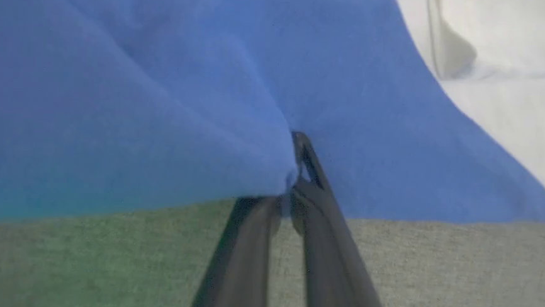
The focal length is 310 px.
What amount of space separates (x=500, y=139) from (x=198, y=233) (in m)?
0.13

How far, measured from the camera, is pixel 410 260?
0.12 m

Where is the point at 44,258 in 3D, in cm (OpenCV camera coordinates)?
(-6.1, 2.8, 8.5)

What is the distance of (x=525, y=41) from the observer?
0.419ft

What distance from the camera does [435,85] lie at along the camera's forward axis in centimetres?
11.7

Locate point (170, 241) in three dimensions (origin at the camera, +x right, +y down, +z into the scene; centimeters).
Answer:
(-3.0, 2.6, 9.5)

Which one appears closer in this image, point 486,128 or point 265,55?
point 265,55

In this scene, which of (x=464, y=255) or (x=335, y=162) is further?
(x=464, y=255)

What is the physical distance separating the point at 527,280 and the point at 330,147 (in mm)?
125

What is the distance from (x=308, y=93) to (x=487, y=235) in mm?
103

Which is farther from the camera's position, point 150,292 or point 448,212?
point 448,212

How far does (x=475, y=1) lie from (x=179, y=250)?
14.5 cm

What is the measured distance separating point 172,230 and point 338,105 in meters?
0.07

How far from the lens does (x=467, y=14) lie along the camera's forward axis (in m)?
0.12

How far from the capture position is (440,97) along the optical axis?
118 mm

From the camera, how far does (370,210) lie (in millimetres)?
115

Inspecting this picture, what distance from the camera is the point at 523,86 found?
13.2 cm

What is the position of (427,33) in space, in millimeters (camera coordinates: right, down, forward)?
(60, -46, 116)

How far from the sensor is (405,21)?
0.11 meters

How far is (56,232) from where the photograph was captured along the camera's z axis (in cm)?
8.5

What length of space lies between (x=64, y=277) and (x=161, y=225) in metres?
0.03
